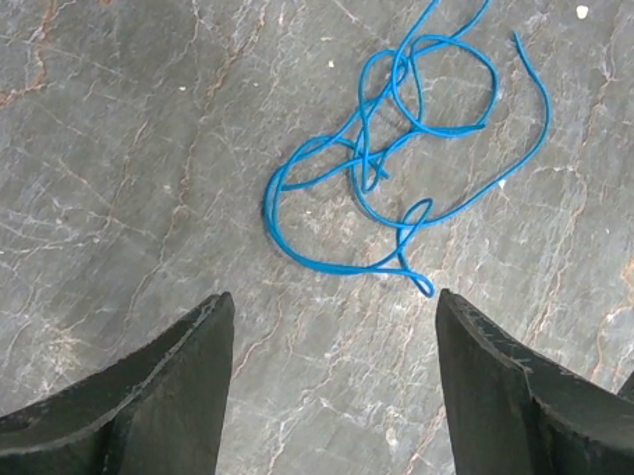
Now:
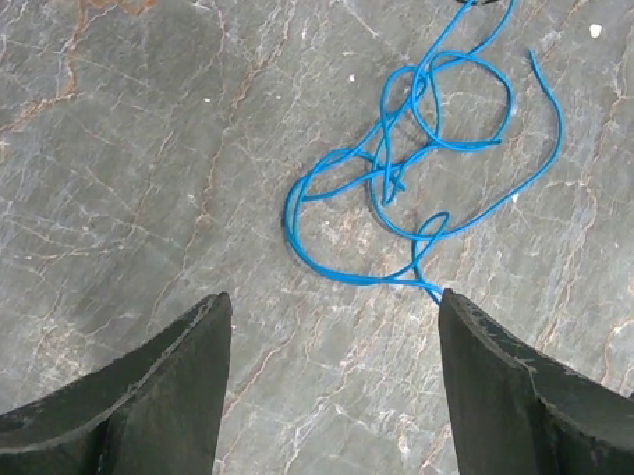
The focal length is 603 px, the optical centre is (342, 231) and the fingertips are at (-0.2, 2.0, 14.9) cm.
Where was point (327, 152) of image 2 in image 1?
[307, 140]
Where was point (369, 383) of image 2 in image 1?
[355, 375]
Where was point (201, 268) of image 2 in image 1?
[179, 260]
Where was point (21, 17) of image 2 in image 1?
out of view
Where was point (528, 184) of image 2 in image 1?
[516, 170]
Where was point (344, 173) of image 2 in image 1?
[325, 161]
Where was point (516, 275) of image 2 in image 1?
[504, 262]
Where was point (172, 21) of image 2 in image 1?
[144, 8]
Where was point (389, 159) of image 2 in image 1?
[371, 146]
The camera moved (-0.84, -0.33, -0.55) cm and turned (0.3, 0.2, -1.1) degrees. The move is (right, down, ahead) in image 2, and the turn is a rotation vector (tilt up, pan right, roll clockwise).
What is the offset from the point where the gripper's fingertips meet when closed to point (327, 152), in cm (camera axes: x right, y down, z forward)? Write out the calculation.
Same point in image 1: (307, 140)
Lens distortion: small
Without the rotation = (307, 140) rotated by (-0.3, -0.2, 1.1) degrees = (307, 143)
Parallax in x = 307 - 327 = -20 px
Pixels from centre = 307 - 342 = -35 px
Depth = (focal length * move right - pixels from centre * move ahead) / parallax = (603 * (-0.84) - (-35) * (-0.55)) / (-20) = (-506.52 - 19.25) / (-20) = -525.77 / (-20) = 26.3 cm
Right of the camera = (x - centre x) * depth / focal length = (327 - 342) * 26.3 / 603 = -0.7 cm
Down from the camera = (y - centre y) * depth / focal length = (152 - 231) * 26.3 / 603 = -3.4 cm
From the fingertips = (right, down, depth) - fingertips = (-0.7, -3.4, 26.3) - (-0.2, 2.0, 14.9) = (-0.5, -5.4, 11.4) cm
Between the fingers? no
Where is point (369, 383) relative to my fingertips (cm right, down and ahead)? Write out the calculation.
Same point in image 1: (355, 375)
Lens distortion: small
Without the rotation = (355, 375) rotated by (-0.3, -0.2, 1.1) degrees = (350, 379)
Parallax in x = 350 - 369 = -19 px
Pixels from centre = 350 - 342 = 8 px
Depth = (focal length * move right - pixels from centre * move ahead) / parallax = (603 * (-0.84) - 8 * (-0.55)) / (-19) = (-506.52 - (-4.4)) / (-19) = -502.12 / (-19) = 26.4 cm
Right of the camera = (x - centre x) * depth / focal length = (369 - 342) * 26.4 / 603 = 1.2 cm
Down from the camera = (y - centre y) * depth / focal length = (383 - 231) * 26.4 / 603 = 6.7 cm
From the fingertips = (right, down, depth) - fingertips = (1.2, 6.7, 26.4) - (-0.2, 2.0, 14.9) = (1.4, 4.7, 11.5) cm
Between the fingers? no
